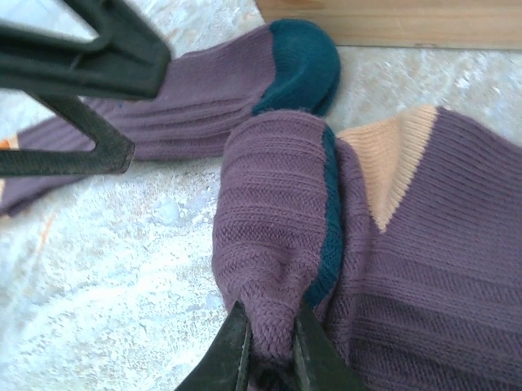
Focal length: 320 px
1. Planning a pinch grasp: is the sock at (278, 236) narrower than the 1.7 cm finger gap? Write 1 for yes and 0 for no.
0
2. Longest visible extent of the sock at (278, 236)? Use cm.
The longest measurement of the sock at (278, 236) is around 7.7 cm.
